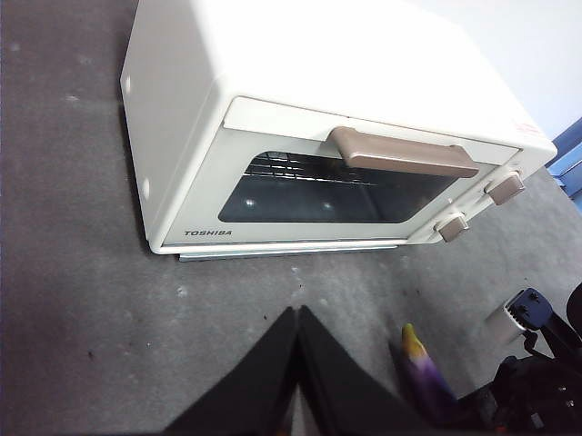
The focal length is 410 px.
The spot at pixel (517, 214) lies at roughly 77 centimeters from the camera.
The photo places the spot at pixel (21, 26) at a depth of 45 centimeters.
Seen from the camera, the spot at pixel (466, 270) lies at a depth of 59 centimeters.
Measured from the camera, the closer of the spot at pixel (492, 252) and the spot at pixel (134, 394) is the spot at pixel (134, 394).
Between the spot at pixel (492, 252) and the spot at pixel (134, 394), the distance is 55 centimeters.
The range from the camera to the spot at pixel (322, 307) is 42 centimeters.
